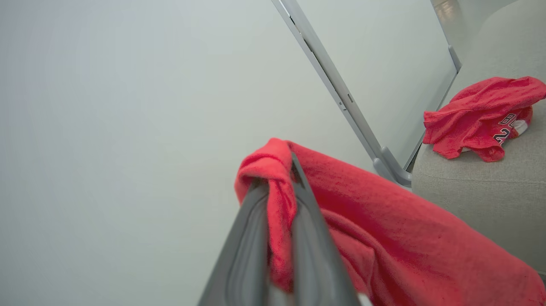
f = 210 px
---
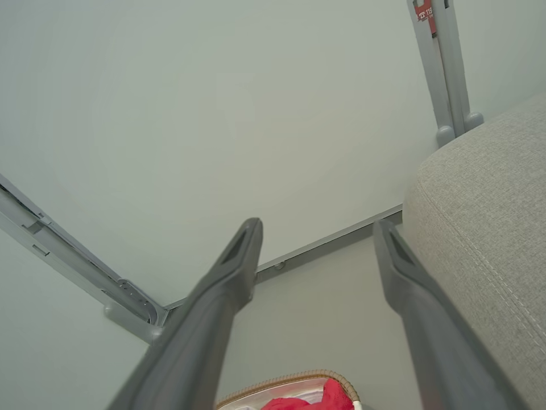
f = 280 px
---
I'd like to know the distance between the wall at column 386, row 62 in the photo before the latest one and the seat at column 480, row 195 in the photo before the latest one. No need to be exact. 27 in
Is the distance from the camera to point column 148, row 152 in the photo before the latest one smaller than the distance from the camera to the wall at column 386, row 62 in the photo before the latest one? yes
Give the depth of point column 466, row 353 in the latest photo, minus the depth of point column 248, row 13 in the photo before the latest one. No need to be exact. -20 in
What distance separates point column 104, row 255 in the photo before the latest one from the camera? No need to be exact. 15 in
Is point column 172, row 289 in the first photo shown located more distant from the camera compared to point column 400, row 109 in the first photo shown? no
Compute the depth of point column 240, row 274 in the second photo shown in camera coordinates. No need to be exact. 3 in
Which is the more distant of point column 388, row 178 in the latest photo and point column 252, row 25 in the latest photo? point column 388, row 178 in the latest photo
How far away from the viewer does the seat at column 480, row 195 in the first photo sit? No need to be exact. 15 in
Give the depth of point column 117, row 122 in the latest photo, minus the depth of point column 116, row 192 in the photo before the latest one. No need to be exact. 9 in
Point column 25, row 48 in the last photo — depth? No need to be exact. 22 in
